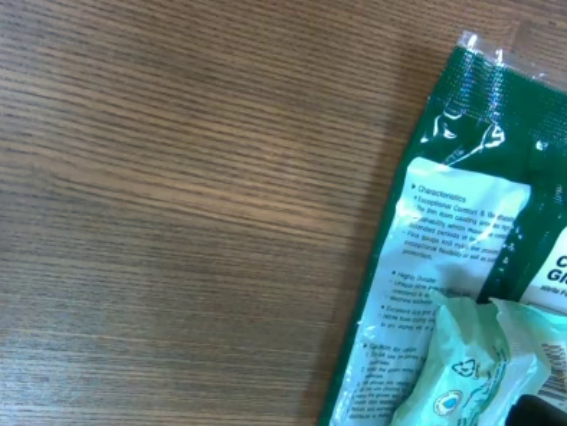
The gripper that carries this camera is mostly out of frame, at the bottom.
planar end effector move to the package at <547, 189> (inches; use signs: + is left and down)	(-4, -1)
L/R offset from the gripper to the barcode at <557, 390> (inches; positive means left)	-5
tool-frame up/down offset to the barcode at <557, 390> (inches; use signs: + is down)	2
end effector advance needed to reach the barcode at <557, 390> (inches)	3
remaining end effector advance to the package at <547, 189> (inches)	4
